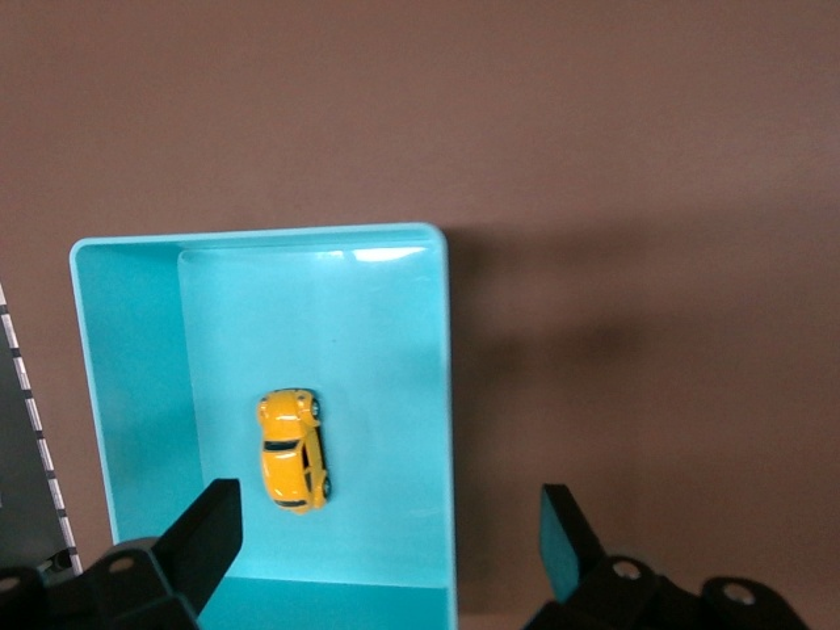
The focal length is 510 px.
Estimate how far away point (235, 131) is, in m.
0.400
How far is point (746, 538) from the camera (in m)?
0.403
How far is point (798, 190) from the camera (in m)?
0.358
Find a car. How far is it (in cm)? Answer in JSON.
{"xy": [295, 475], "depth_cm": 40.0}
